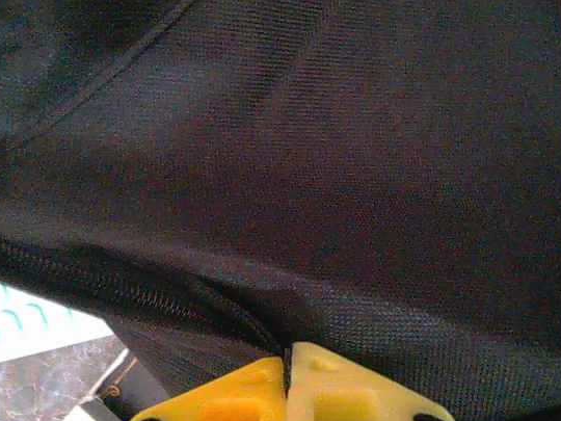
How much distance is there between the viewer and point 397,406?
6.5 centimetres

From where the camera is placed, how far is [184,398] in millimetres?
70

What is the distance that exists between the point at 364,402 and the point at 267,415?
0.017m

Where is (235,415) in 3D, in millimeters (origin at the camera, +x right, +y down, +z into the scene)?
(-8, 36, 72)

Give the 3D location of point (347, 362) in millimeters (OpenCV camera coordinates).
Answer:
(13, 30, 80)

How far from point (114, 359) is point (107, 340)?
1.2 centimetres

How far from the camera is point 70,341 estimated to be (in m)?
0.221

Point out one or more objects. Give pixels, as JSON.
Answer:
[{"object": "zip", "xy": [112, 282]}]

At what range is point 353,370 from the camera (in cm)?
7.8

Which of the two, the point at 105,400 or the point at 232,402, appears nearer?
the point at 232,402

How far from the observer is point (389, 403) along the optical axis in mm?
66

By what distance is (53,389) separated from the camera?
23.9cm

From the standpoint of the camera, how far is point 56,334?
0.214 m

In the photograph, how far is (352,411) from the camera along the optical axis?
71mm

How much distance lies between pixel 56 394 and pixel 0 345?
47mm

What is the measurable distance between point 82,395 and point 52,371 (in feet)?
0.074
